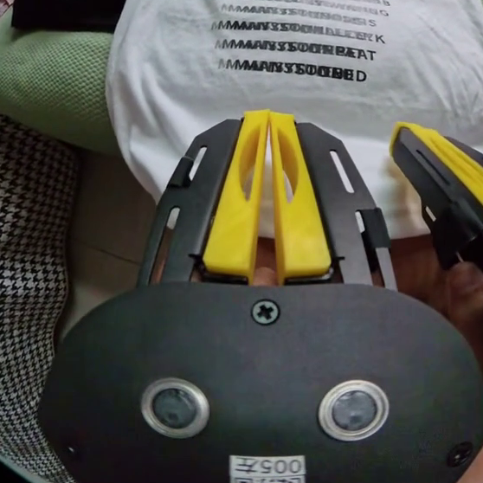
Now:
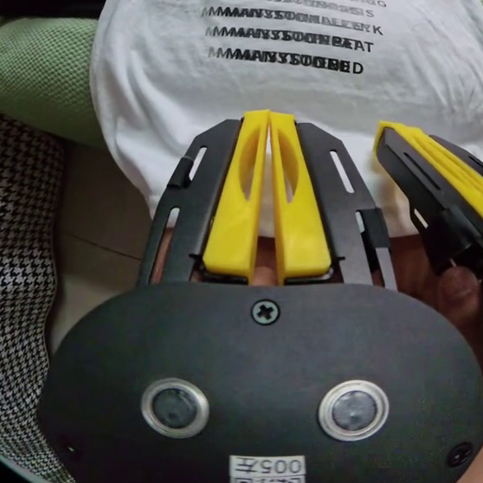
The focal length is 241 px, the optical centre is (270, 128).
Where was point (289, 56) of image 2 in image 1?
[295, 66]
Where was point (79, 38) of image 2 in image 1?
[95, 51]
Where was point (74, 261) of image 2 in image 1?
[87, 269]
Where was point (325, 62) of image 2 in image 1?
[330, 71]
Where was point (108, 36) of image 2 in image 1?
[123, 50]
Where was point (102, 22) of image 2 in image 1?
[117, 36]
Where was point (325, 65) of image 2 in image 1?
[330, 74]
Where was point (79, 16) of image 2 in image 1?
[94, 30]
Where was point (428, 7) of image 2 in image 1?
[430, 14]
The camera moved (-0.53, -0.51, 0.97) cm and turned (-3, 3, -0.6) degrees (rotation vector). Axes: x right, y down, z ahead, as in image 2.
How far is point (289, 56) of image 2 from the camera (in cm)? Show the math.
Match in image 1: (295, 66)
Lens distortion: small
Corrected for the turn = (295, 66) rotated by (3, -3, 0.6) degrees = (283, 53)
Shift in x = 283 - 289 = -6 px, too small to triangulate
Depth by eye ~ 22.5 cm
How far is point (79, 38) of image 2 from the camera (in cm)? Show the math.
Match in image 1: (95, 51)
Lens distortion: too large to triangulate
Depth by eye ~ 23.0 cm
